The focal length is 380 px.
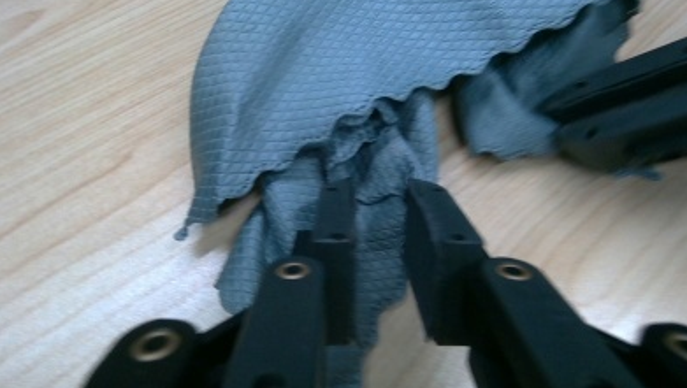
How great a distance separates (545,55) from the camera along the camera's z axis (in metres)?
0.129

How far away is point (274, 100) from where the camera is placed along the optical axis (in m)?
0.097

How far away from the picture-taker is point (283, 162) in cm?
9.9

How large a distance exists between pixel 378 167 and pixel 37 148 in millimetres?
122

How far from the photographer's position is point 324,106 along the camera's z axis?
0.099 metres

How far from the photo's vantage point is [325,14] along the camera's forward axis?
0.099 metres

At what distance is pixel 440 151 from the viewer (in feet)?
0.447

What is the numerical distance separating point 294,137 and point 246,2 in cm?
3.6

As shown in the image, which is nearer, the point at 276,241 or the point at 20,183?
the point at 276,241

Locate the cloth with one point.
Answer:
(366, 50)

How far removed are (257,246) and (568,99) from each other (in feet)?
0.361

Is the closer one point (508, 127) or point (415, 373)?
point (415, 373)

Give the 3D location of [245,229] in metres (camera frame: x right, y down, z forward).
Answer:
(-0.026, 0.009, 0.100)

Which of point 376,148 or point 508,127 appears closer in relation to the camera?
point 376,148

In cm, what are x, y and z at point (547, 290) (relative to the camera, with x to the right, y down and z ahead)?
(3.3, 1.6, 6.2)

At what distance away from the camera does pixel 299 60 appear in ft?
0.323

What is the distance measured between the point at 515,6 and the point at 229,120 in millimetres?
93

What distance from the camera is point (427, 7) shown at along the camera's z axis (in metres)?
0.103
